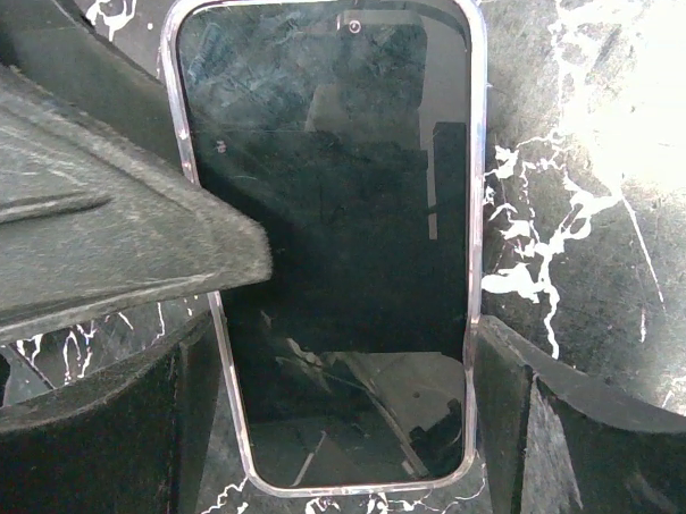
Please estimate how far pixel x=289, y=245 lies from pixel x=492, y=375.
A: 0.06 m B: 0.04 m
A: 0.06 m
camera to pixel x=624, y=15 distance pls
A: 0.13 m B: 0.04 m C: 0.24 m D: 0.08 m
A: 0.13 m
What's the range from the camera to pixel x=287, y=260?
A: 0.03 m B: 0.13 m C: 0.05 m D: 0.08 m
B: 0.13 m
